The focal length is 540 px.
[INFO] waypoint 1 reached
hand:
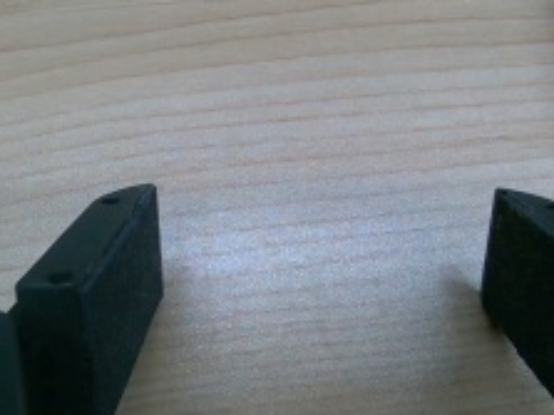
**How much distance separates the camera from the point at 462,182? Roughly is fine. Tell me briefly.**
Looks like 12 cm.

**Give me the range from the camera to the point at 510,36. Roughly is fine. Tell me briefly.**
14 cm from the camera.

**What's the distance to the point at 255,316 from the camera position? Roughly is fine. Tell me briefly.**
It's about 10 cm away.

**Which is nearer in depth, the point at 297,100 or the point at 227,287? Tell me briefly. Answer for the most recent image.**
Looks like the point at 227,287.

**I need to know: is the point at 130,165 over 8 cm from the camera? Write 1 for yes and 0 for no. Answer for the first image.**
1

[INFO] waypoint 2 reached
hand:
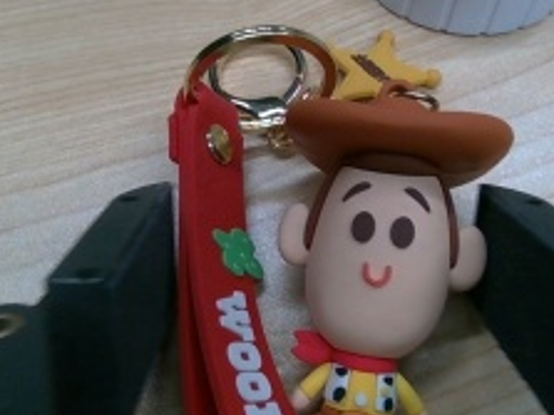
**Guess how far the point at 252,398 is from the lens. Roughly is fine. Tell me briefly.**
Approximately 8 cm.

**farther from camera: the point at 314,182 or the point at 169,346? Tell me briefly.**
The point at 314,182, it's more distant.

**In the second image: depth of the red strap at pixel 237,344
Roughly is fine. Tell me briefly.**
9 cm from the camera.

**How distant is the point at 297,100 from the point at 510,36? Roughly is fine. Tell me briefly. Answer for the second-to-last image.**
It comes to 6 cm.

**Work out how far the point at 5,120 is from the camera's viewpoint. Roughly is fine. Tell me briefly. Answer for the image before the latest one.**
About 13 cm.

